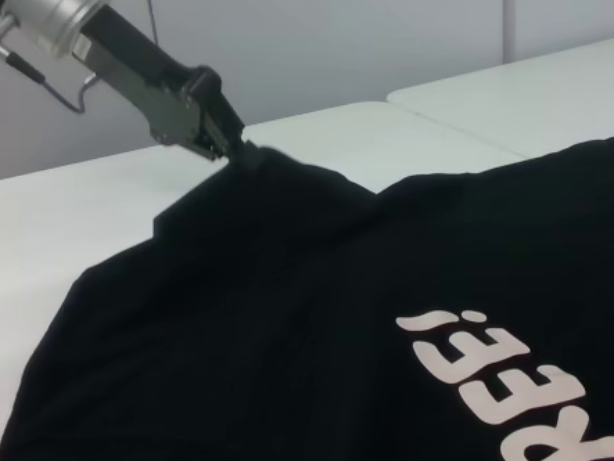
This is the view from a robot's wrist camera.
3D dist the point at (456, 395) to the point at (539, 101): 20 in
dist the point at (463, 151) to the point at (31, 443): 17 in
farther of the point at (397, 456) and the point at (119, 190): The point at (119, 190)
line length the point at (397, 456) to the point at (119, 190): 16 in
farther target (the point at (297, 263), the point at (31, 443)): The point at (297, 263)
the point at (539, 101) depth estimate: 32 in
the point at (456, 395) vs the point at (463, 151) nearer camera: The point at (456, 395)
